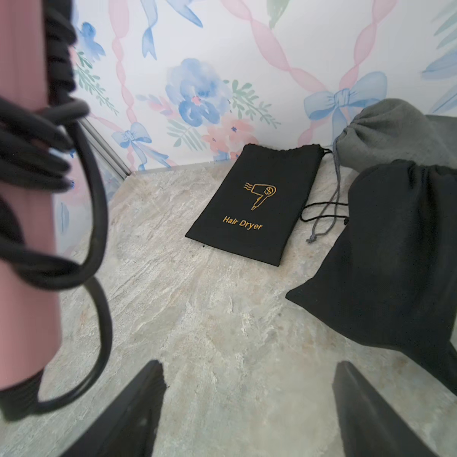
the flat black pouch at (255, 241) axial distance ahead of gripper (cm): 35.1
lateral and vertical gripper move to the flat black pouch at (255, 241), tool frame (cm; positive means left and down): -0.3, 14.2
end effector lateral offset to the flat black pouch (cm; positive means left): -0.3
